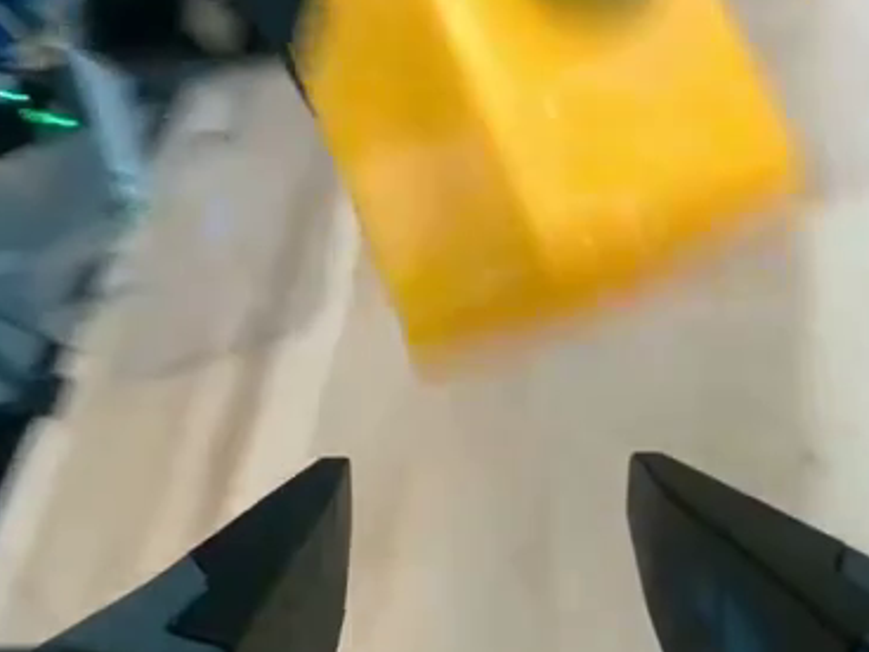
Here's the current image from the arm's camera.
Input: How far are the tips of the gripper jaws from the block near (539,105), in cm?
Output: 5.3cm
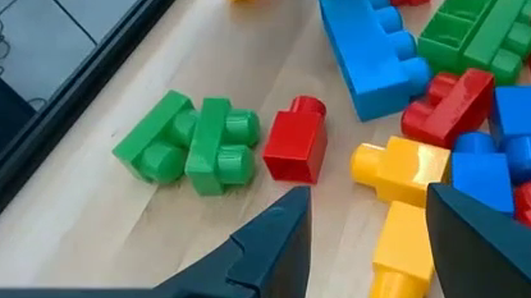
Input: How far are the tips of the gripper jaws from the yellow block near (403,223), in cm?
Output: 12.2cm
